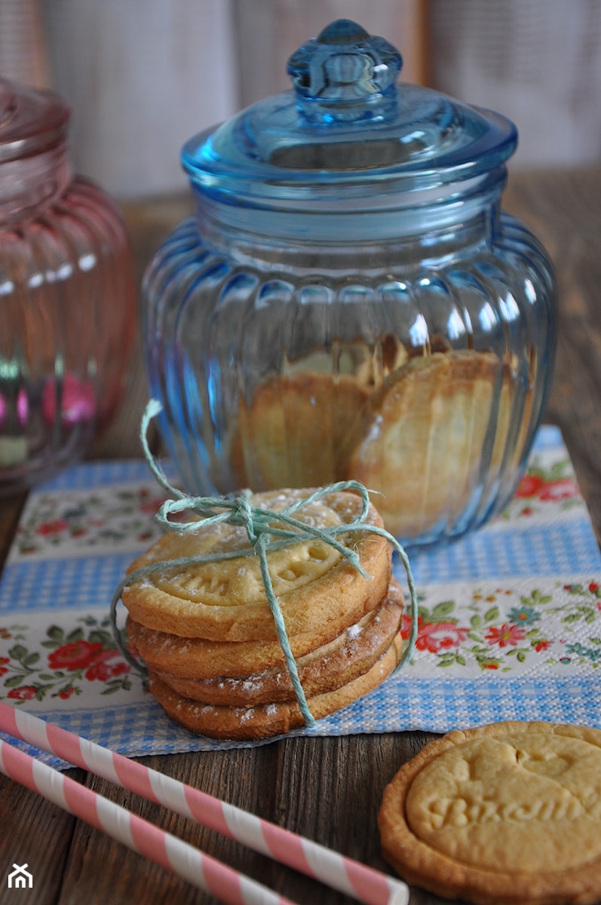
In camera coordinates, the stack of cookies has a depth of 42 cm.
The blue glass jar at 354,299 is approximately 13 cm in width.
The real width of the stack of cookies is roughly 7 cm.
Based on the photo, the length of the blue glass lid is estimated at 10 cm.
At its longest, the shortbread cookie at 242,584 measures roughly 7 cm.
